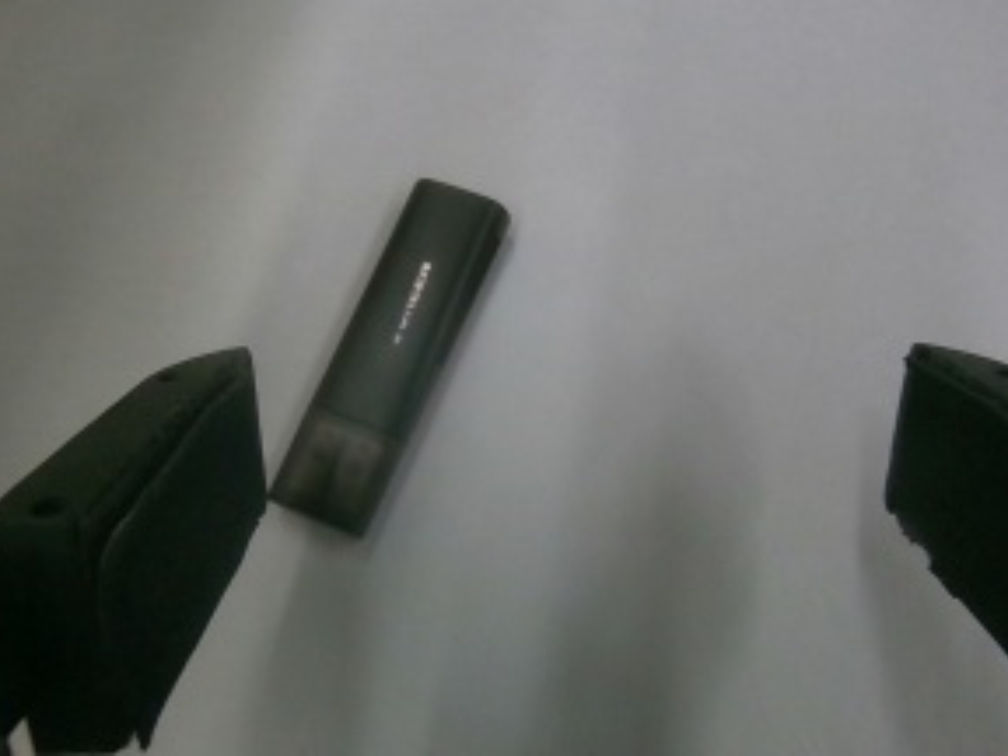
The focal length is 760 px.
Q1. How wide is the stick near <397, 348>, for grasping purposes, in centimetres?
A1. ~2 centimetres

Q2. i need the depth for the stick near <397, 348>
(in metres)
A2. ~0.13 metres

